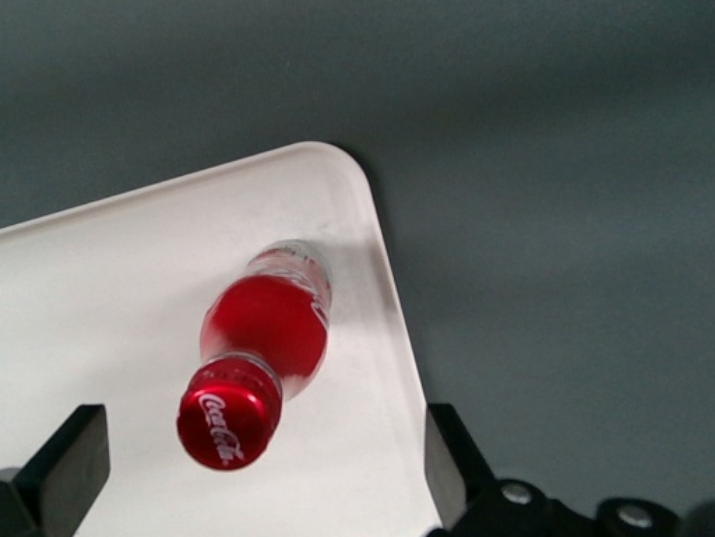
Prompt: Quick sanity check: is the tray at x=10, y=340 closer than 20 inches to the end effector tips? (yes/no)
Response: yes

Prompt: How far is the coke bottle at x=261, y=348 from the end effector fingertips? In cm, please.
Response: Approximately 3.3 centimetres.

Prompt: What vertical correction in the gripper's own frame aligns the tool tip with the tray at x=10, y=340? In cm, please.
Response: 3.9 centimetres down.

